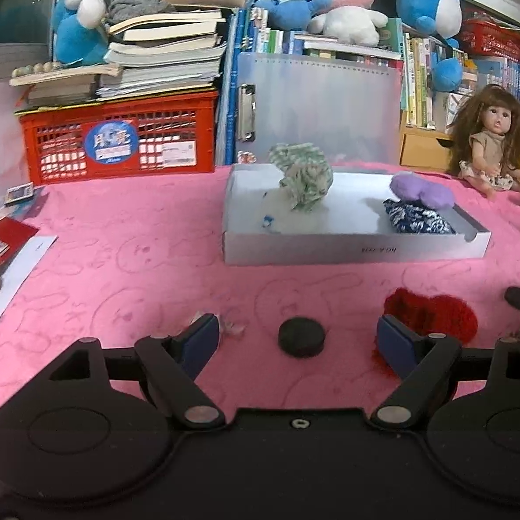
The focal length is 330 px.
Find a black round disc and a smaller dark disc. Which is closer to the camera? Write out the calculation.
Black round disc: pixel (301, 337), depth: about 22.0 cm
Smaller dark disc: pixel (518, 296), depth: about 28.1 cm
Comparison: 22.0 < 28.1
Closer: black round disc
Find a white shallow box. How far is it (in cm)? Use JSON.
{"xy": [354, 251], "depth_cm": 31.6}
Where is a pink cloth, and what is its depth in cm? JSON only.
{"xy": [125, 262], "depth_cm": 29.4}
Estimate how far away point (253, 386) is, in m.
0.192
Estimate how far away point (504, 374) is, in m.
0.066
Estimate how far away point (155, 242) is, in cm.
33.2
